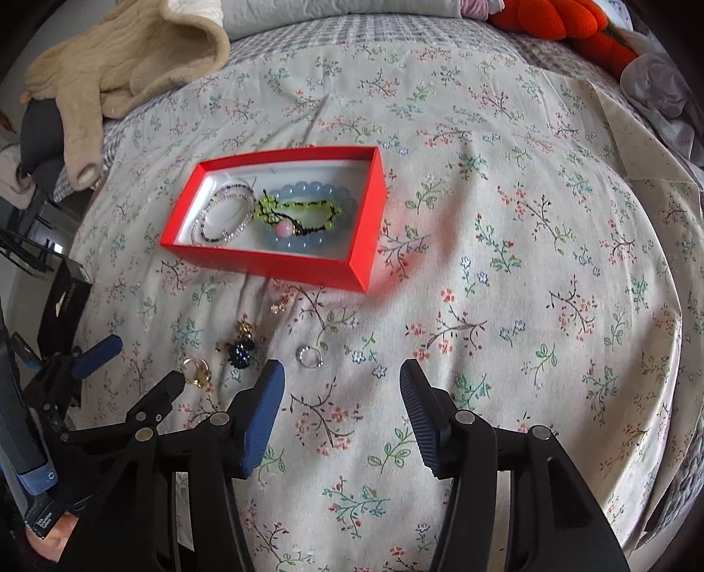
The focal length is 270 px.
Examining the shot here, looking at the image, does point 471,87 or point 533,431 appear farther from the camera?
point 471,87

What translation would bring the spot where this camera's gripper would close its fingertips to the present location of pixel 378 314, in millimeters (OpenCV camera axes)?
(23, -24, 59)

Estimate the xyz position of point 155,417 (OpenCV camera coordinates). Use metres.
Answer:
(-0.121, 0.077, 0.129)

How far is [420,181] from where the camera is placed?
218mm

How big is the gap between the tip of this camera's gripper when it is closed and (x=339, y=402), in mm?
59

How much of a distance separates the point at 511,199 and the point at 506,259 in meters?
0.06

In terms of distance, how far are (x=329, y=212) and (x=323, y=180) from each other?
0.03m

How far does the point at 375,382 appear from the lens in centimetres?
17.7

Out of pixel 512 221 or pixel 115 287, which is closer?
pixel 512 221

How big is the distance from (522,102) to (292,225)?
359 mm

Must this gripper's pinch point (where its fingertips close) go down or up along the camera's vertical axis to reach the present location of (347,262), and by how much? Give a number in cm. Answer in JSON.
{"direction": "up", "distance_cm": 5.5}

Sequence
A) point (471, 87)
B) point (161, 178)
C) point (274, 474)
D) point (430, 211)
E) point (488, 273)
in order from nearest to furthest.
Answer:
point (274, 474)
point (488, 273)
point (430, 211)
point (471, 87)
point (161, 178)

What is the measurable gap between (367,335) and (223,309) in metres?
0.13

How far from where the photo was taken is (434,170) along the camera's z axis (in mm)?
219

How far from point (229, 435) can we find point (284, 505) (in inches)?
5.38

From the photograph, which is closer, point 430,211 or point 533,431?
point 533,431

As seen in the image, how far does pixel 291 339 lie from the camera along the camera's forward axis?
7.78 inches

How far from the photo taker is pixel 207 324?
0.23m

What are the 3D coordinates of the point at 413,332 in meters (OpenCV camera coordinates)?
(0.048, 0.025, 0.183)

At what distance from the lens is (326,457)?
0.528 feet

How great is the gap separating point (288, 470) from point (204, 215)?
0.23 meters

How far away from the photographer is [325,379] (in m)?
0.19

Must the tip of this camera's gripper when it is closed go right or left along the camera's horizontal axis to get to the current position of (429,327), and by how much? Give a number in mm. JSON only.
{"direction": "right", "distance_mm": 58}

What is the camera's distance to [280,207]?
0.617ft

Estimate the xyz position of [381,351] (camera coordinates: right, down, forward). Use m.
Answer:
(0.026, 0.038, 0.185)

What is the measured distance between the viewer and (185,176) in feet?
0.97

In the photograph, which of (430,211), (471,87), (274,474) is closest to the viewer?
(274,474)
